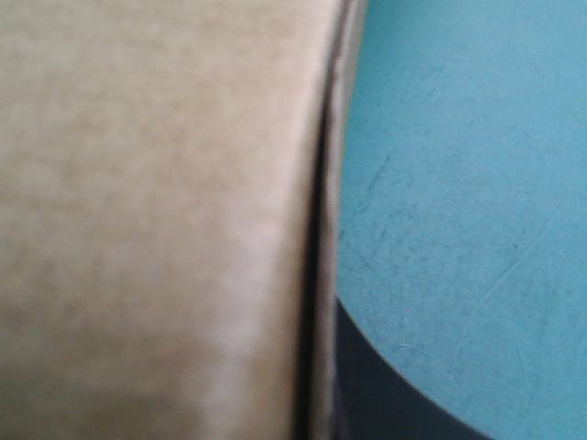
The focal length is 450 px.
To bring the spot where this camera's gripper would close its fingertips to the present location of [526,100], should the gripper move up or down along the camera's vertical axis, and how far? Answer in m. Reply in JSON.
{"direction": "up", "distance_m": 0.091}

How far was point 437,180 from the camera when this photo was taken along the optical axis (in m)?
0.251

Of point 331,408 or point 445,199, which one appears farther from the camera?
point 445,199

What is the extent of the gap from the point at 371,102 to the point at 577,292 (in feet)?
0.487

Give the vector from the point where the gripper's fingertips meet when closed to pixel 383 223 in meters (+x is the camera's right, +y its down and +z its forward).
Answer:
(0.047, -0.019, 0.119)

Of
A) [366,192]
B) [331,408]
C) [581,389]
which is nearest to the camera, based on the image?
[331,408]

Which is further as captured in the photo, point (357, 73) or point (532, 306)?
point (357, 73)

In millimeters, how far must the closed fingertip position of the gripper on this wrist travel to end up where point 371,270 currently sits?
114

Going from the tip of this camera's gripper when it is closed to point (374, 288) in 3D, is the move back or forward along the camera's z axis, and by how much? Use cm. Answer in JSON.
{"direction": "forward", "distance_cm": 10.3}

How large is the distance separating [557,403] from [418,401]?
0.555 feet

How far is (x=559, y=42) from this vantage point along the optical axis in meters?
0.292

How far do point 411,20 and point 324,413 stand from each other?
0.296 m

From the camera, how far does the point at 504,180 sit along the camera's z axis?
24.9 cm

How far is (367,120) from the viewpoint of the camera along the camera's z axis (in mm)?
272

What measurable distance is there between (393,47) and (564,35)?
11.0cm

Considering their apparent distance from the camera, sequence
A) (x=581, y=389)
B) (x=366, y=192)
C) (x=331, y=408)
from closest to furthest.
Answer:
(x=331, y=408) → (x=581, y=389) → (x=366, y=192)

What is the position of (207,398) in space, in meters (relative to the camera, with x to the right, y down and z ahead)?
(-0.013, 0.030, 0.067)

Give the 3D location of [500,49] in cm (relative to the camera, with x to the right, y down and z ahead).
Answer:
(13.2, -9.5, 29.2)

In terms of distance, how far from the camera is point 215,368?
0.228ft

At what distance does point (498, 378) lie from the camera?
204 mm

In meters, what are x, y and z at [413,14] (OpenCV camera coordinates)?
(0.082, -0.126, 0.312)

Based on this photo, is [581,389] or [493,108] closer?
[581,389]

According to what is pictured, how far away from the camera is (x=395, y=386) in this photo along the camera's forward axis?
75mm

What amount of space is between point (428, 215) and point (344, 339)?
164 mm

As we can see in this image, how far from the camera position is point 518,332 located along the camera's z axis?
0.698ft

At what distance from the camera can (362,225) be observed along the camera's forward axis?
241 mm
